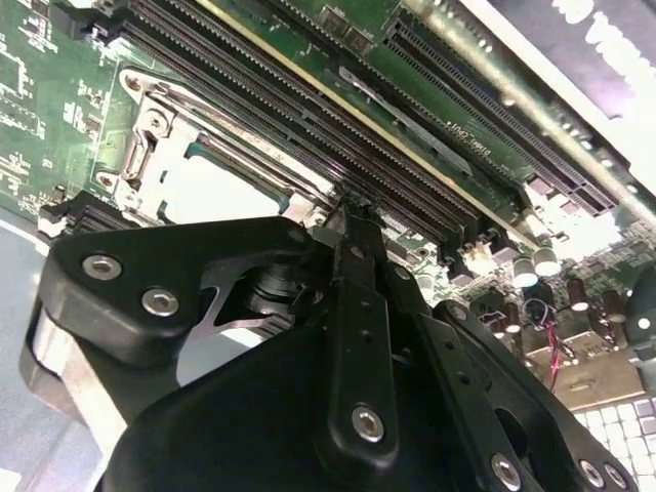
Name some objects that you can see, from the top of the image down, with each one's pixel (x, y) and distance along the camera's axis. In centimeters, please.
1. green motherboard: [67, 118], 15.6 cm
2. cylindrical capacitor: [546, 263], 15.1 cm
3. cylindrical capacitor: [524, 272], 15.7 cm
4. cylindrical capacitor: [425, 282], 17.7 cm
5. cylindrical capacitor: [578, 300], 15.7 cm
6. cylindrical capacitor: [612, 300], 16.2 cm
7. cylindrical capacitor: [510, 310], 17.9 cm
8. cylindrical capacitor: [497, 327], 18.1 cm
9. red wire: [555, 361], 15.8 cm

